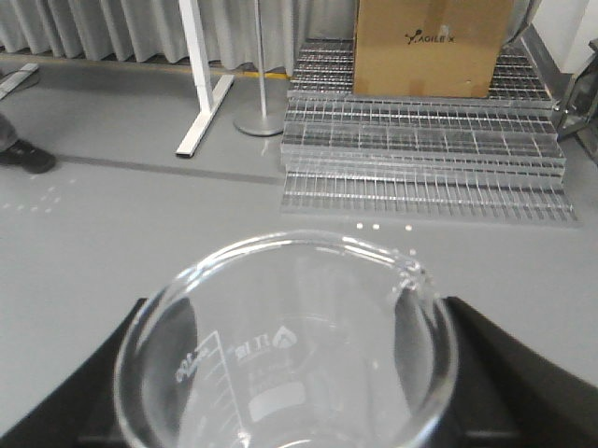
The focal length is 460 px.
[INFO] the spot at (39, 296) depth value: 136 cm
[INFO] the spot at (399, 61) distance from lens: 165 cm
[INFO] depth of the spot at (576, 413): 7 cm
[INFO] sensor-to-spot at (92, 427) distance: 8 cm
